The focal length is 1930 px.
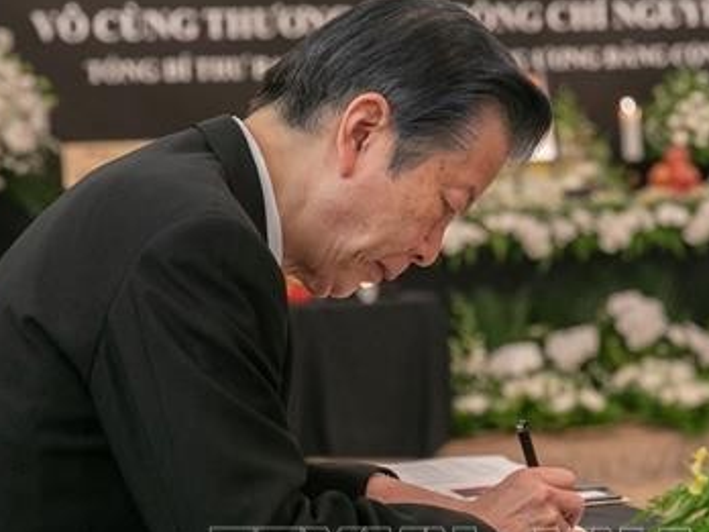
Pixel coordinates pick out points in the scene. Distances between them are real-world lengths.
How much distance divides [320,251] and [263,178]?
0.33 ft

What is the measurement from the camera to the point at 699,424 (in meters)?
6.77

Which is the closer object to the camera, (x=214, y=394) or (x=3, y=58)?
(x=214, y=394)

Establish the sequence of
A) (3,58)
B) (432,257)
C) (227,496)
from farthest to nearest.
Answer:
1. (3,58)
2. (432,257)
3. (227,496)

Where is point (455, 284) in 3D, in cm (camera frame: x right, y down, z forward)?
(35, 6, 678)

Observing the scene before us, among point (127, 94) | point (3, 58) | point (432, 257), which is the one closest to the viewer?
point (432, 257)

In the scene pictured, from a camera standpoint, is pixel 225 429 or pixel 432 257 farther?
pixel 432 257

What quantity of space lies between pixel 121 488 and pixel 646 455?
200 inches

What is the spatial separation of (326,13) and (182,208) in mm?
6596

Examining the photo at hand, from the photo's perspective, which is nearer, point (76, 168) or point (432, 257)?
point (432, 257)

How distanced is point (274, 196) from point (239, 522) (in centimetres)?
40

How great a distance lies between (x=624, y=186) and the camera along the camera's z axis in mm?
7406

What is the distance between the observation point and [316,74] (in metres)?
1.91

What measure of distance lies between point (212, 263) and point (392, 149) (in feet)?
0.93

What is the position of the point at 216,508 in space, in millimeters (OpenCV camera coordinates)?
(-117, 207, 1652)

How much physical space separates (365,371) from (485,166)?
4.43 meters

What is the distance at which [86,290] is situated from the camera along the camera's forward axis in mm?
1724

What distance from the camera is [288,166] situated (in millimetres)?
1937

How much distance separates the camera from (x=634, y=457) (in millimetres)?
6631

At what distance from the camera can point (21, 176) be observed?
23.4 ft

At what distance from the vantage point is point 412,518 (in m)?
1.80

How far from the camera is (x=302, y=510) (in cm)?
172

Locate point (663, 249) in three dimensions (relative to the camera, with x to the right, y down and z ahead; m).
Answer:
(1.12, -0.06, 6.93)
